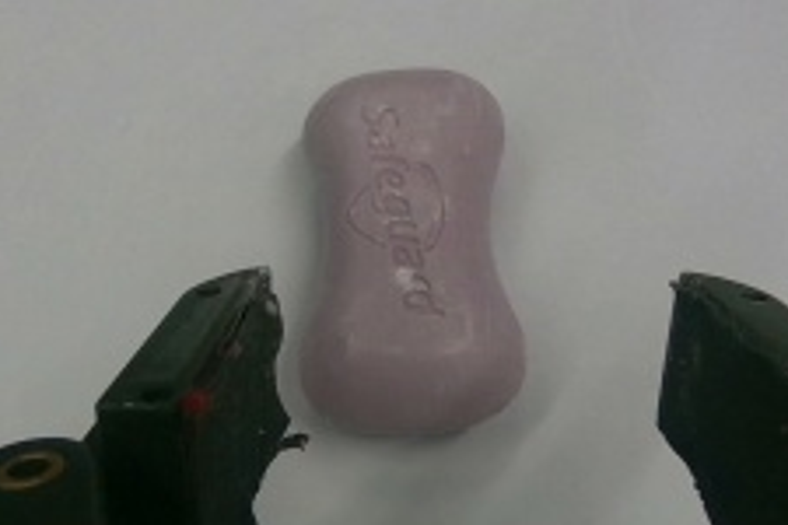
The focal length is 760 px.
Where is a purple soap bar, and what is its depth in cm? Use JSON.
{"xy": [411, 351], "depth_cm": 16.2}
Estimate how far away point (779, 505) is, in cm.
7.8
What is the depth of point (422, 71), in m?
0.19
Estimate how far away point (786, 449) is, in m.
0.08
